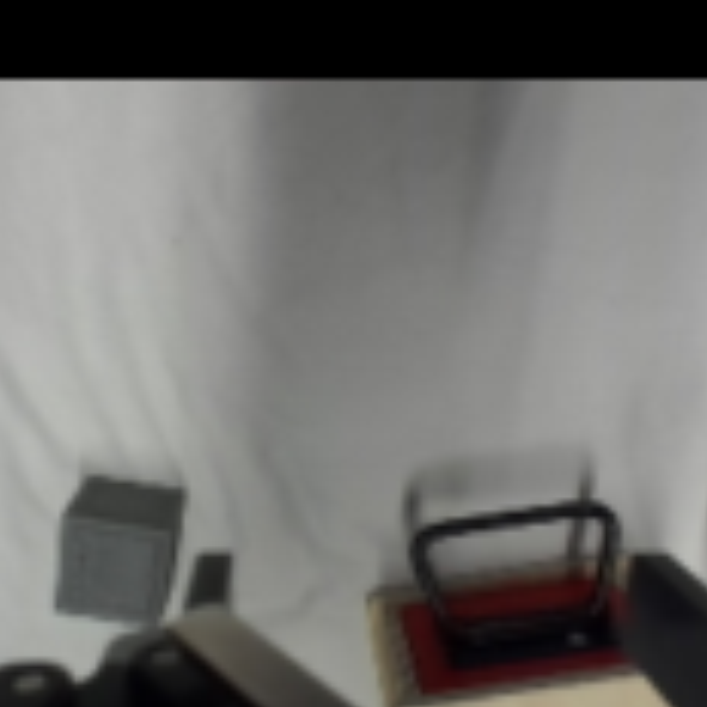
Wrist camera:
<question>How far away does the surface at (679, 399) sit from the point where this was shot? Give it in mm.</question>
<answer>419 mm.</answer>
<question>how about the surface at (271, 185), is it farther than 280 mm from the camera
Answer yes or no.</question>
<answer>Yes.</answer>
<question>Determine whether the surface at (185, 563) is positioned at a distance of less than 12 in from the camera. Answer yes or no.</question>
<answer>No.</answer>
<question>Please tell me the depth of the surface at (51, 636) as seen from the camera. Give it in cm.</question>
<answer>41.4 cm.</answer>
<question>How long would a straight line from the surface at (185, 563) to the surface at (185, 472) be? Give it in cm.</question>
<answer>5.7 cm.</answer>
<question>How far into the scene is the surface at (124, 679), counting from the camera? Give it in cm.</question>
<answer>9.9 cm.</answer>
